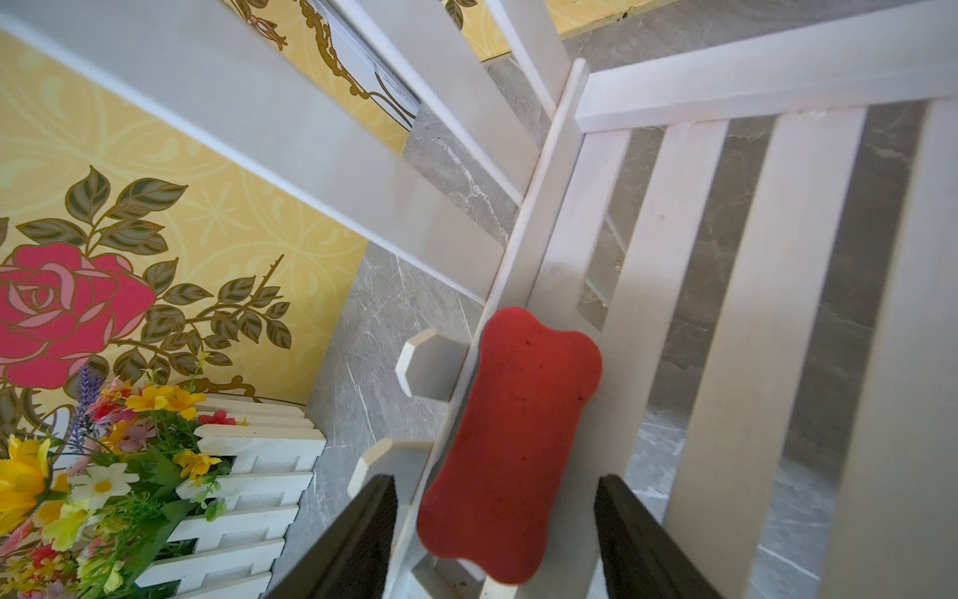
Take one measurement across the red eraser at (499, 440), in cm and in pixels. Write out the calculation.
Real size: about 3.3 cm
Edge pixels: (460, 426), (565, 465)
Size in pixels = sqrt((565 - 460)^2 + (465 - 426)^2) = 112 px
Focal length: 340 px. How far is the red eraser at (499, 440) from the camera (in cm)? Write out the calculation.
Depth = focal length * real size / size in pixels = 340 * 3.3 / 112 = 10.0 cm
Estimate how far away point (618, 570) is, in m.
0.079
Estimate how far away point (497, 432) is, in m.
0.101
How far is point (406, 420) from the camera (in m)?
0.334
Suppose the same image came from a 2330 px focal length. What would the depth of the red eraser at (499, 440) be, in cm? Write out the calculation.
Depth = focal length * real size / size in pixels = 2330 * 3.3 / 112 = 68.7 cm
